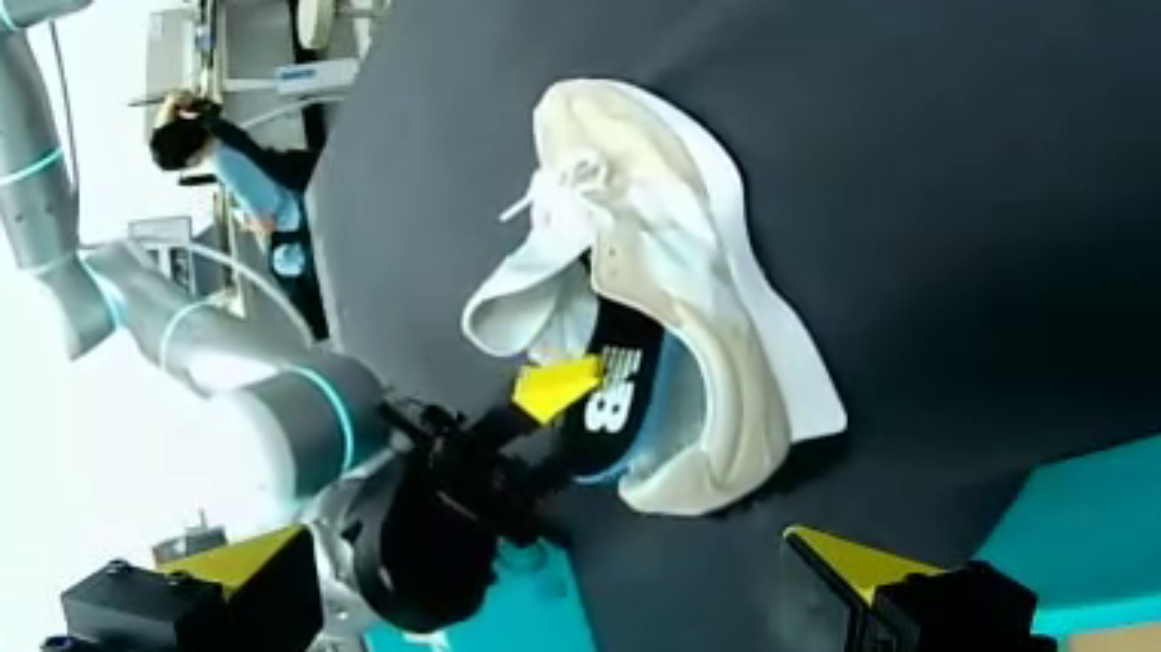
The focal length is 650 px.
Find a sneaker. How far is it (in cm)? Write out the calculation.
Pixel: (632, 196)
Edges: (535, 178), (789, 446)
Apparent span = √((789 − 535)² + (446 − 178)²) = 369 px
Physical span ≈ 19.7 cm
Distance = focal length × physical span ÷ apparent span = 650 × 19.7 ÷ 369 = 34.7 cm
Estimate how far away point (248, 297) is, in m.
2.706
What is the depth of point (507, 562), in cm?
53.8
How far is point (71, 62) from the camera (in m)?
2.926
